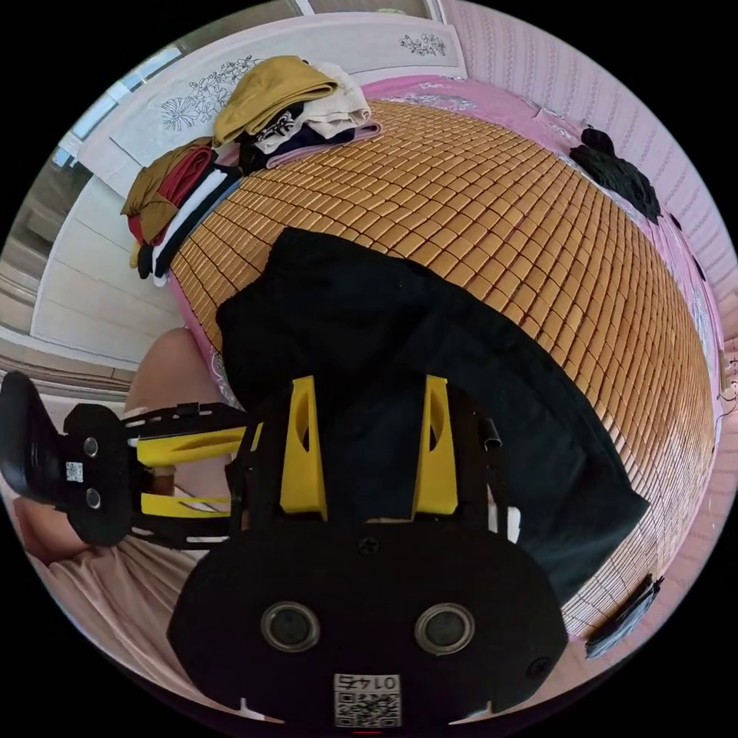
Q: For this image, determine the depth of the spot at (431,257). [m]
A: 0.229
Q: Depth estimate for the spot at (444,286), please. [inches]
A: 8.5
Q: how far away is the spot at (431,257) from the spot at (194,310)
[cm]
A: 39.4
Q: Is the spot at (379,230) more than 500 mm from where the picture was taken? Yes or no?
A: no
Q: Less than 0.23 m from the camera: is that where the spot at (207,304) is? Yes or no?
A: no
